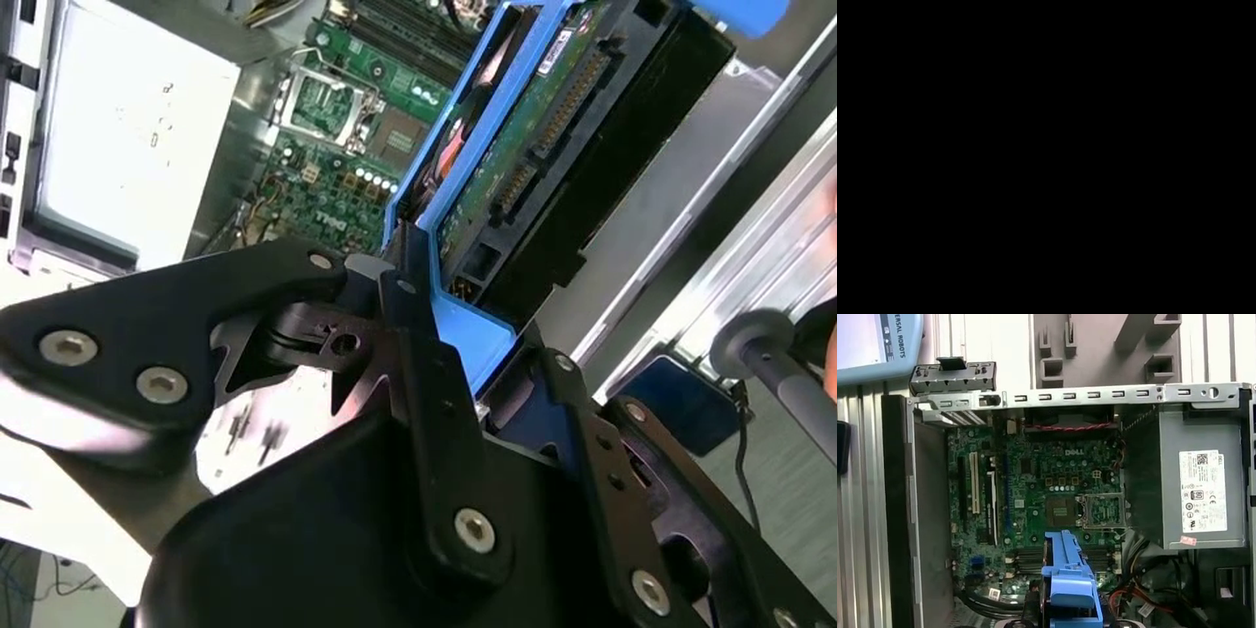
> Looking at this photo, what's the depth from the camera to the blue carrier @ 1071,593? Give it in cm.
About 11.8 centimeters.
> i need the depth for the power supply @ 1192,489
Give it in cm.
About 28.4 centimeters.
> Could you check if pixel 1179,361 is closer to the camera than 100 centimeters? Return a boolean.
True
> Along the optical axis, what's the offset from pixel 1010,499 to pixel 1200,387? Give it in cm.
About -15.5 centimeters.
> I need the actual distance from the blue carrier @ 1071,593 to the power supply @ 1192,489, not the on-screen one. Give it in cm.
About 21.3 centimeters.
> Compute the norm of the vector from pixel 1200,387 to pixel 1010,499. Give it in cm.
About 27.2 centimeters.
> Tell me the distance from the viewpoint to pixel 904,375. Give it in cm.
About 42.7 centimeters.
